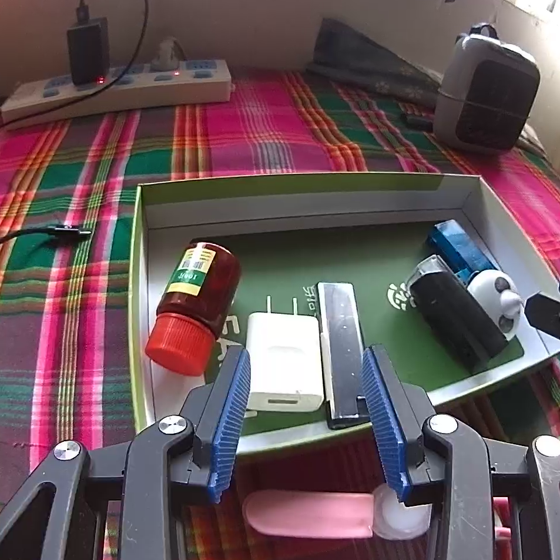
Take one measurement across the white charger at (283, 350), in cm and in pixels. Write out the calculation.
True size ~ 4.3 cm
Opposite edges: (283, 314), (285, 412)
Apparent size = sqrt((285 - 283)**2 + (412 - 314)**2) = 98 px
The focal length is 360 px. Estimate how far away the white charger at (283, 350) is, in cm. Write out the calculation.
Depth = focal length * true size / apparent size = 360 * 4.3 / 98 = 15.8 cm
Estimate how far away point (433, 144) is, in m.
0.365
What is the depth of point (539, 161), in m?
0.419
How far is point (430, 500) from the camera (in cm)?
6.5
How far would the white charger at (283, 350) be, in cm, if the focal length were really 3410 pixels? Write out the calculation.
Depth = focal length * true size / apparent size = 3410 * 4.3 / 98 = 149.6 cm
